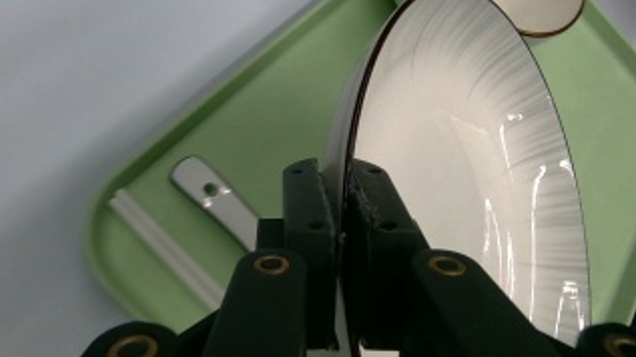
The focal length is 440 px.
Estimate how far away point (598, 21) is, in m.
0.341
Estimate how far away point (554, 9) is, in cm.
24.4
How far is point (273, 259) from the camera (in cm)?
7.3
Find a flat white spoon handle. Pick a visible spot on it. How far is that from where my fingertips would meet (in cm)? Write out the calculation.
Where the fingertips would meet: pixel (330, 197), depth ≈ 11.4 cm
Flat white spoon handle: pixel (213, 199), depth ≈ 20.6 cm
Forward = object depth - fingertip depth = 20.6 - 11.4 = 9.2 cm
Right of the fingertips ≈ -4.7 cm
Down from the fingertips ≈ 0.7 cm
Straight-line distance = sqrt(forward^2 + right^2 + down^2) = sqrt(9.2^2 + (-4.7)^2 + 0.7^2) = 10.4 cm
